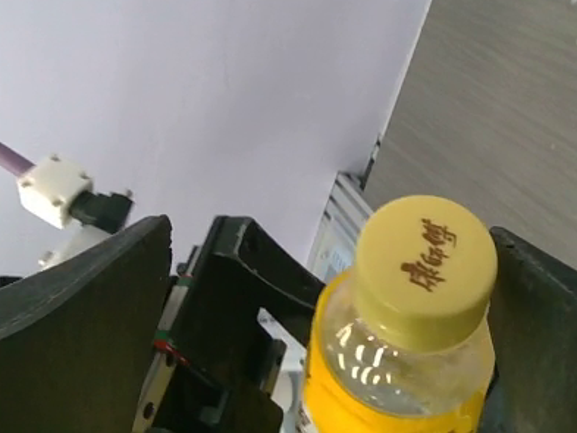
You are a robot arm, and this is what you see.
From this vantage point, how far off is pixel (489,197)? 61.6 centimeters
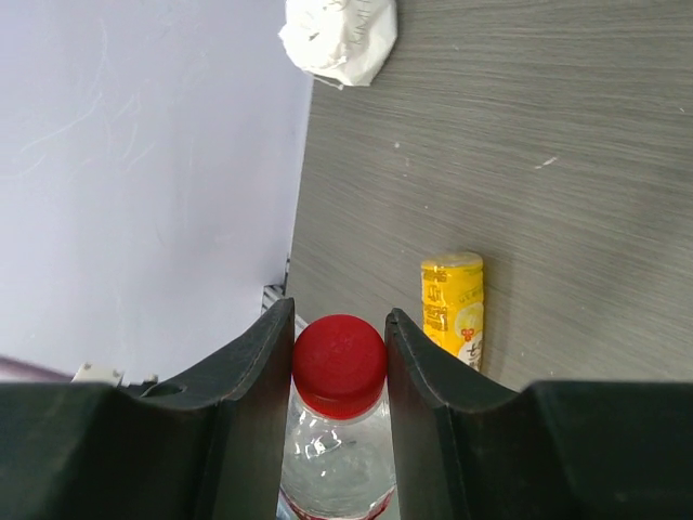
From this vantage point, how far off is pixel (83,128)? 59.0 centimeters
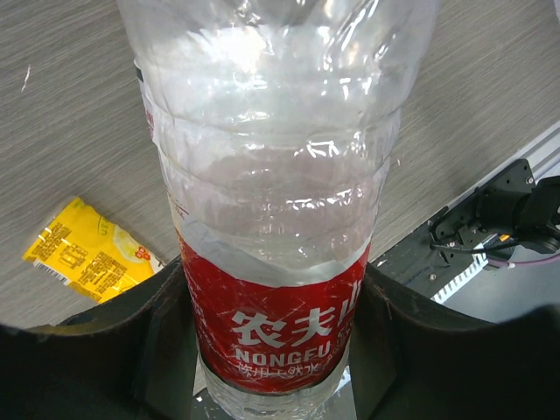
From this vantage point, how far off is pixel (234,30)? 5.6 centimeters
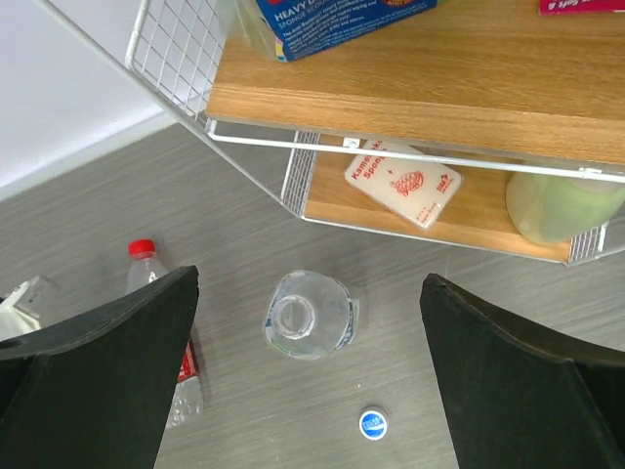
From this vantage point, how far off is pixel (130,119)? 58.0 centimeters
